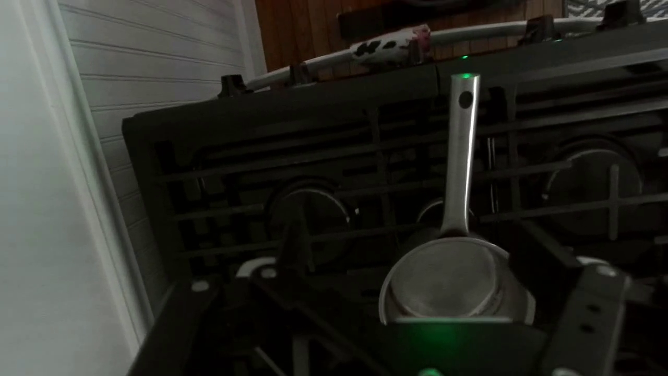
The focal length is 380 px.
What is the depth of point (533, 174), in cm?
45.3
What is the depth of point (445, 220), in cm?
36.8
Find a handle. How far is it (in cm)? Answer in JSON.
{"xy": [465, 82], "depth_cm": 30.7}
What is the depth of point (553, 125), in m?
0.417
